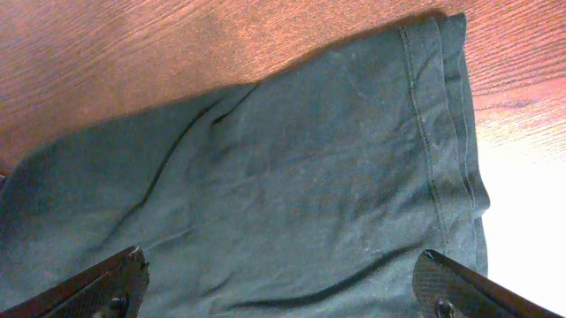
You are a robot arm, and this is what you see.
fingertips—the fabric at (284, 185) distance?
about 6 inches
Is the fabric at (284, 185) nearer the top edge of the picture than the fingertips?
yes
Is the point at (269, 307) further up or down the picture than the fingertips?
down
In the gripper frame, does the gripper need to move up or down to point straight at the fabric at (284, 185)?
down
